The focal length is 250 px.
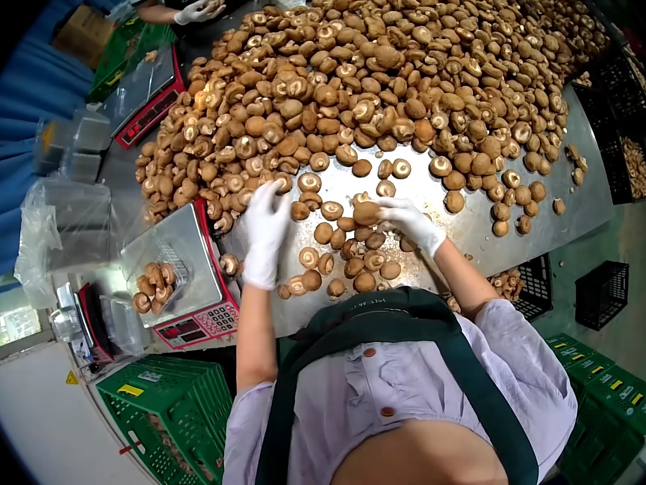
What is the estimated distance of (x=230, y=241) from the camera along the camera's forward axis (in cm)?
57.1

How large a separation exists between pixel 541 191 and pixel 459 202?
0.250 metres

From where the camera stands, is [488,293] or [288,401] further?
[488,293]

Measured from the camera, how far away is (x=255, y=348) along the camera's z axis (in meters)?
0.380

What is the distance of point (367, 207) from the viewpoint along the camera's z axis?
404mm

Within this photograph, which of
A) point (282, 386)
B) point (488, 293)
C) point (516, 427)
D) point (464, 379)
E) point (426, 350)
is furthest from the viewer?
point (488, 293)

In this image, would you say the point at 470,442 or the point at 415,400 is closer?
the point at 470,442

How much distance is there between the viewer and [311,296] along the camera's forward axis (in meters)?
0.539

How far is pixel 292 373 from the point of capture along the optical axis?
0.868 feet

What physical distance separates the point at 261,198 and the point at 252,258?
10.2 cm

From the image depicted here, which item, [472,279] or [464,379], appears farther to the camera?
[472,279]

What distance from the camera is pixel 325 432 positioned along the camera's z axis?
18.0 cm

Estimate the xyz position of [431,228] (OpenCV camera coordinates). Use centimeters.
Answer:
(18.2, -2.4, 38.8)

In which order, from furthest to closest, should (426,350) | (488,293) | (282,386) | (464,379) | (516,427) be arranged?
1. (488,293)
2. (282,386)
3. (426,350)
4. (464,379)
5. (516,427)

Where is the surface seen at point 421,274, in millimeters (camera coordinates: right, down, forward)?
(217, 70, 513)

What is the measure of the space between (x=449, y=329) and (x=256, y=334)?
29.8cm

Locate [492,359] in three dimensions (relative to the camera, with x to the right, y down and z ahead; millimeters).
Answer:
(181, 126, 199)

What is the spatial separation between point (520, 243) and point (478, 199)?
16.3cm

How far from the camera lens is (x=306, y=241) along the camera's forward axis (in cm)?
54.1

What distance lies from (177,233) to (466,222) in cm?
64.2

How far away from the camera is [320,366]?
254 millimetres

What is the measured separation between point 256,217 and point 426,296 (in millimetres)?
336

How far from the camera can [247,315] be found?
15.42 inches
